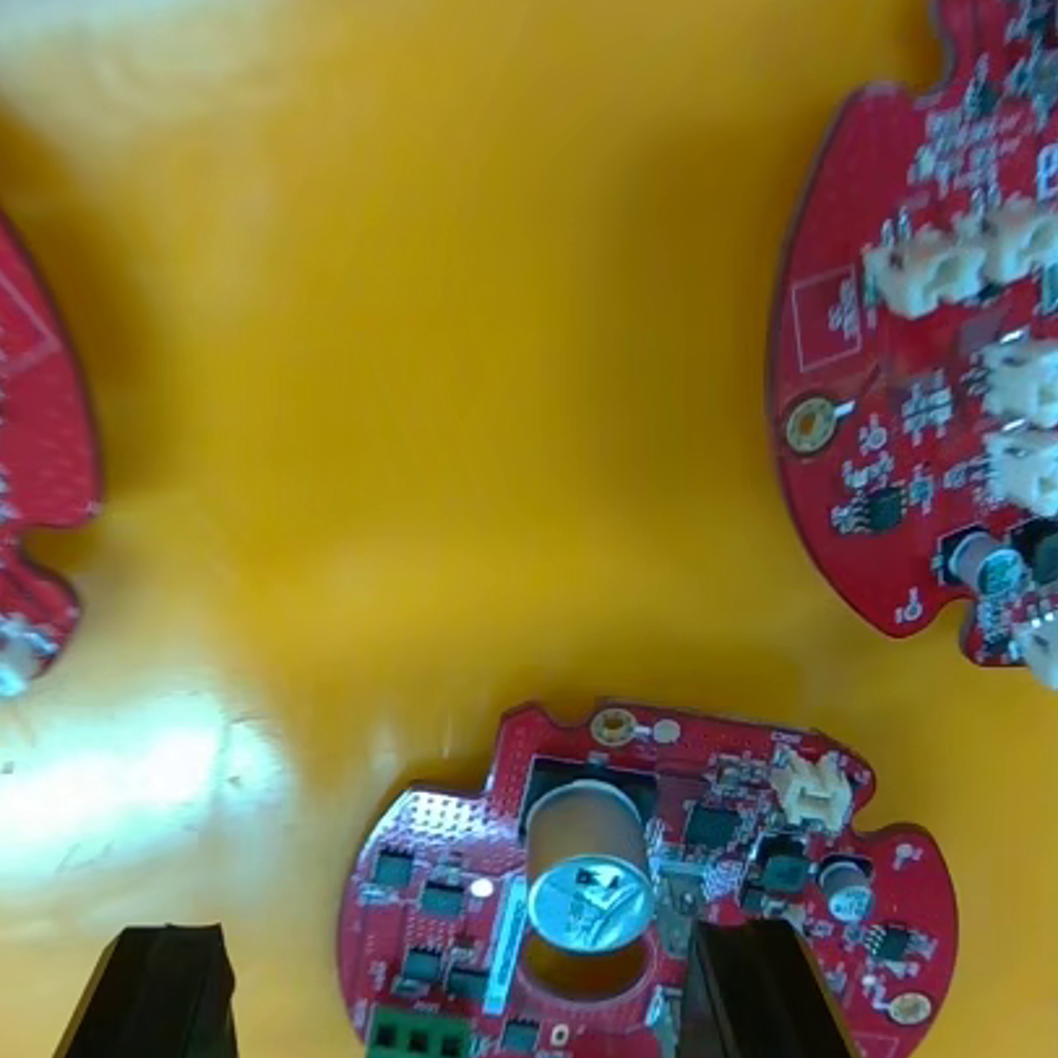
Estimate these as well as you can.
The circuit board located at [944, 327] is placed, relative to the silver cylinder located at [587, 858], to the right in this shot.
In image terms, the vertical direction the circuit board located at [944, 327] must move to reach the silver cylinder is down.
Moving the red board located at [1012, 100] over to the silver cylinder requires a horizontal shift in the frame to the left.
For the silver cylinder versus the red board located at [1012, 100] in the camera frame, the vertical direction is down.
